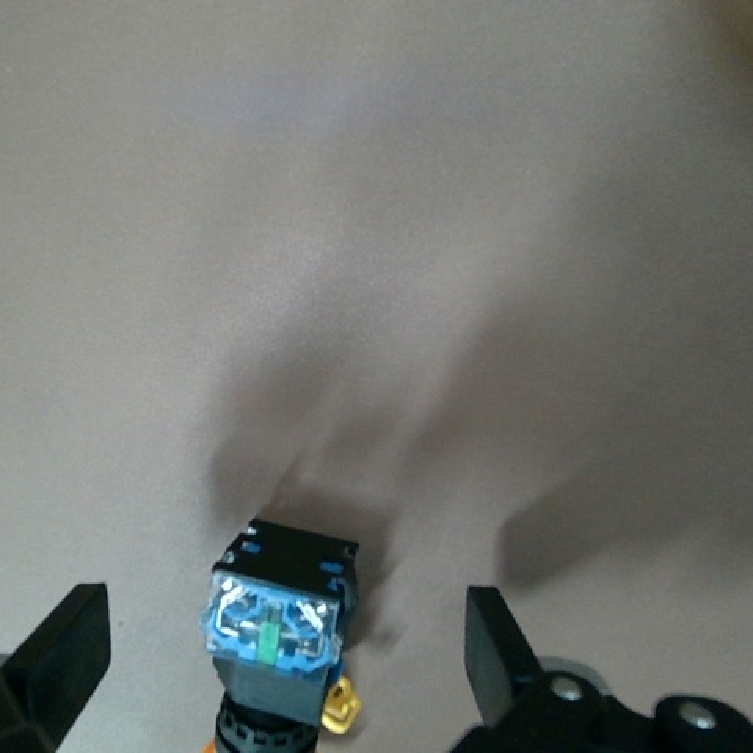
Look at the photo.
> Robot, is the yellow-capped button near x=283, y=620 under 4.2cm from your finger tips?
Yes.
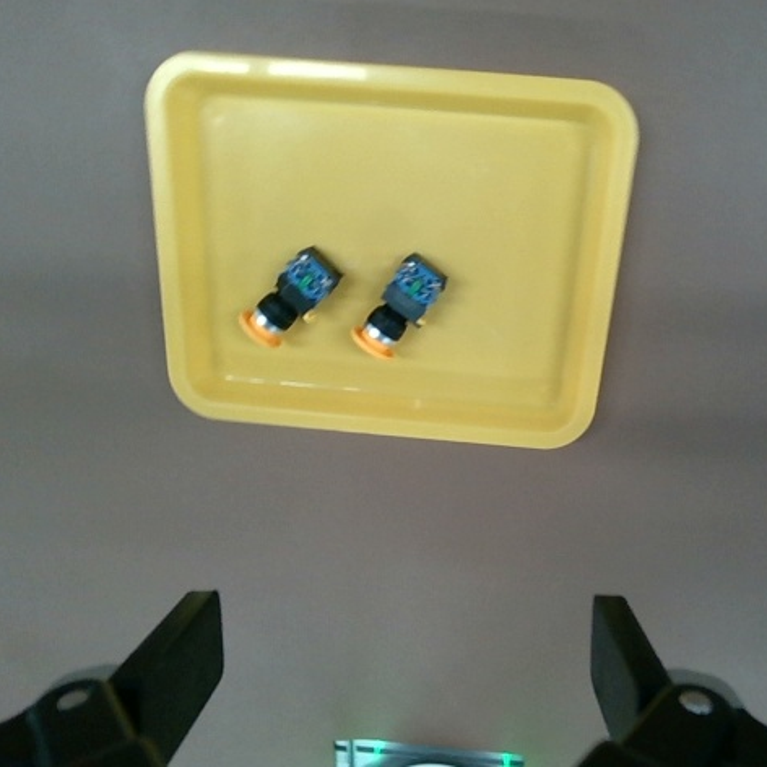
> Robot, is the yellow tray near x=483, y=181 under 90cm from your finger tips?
Yes.
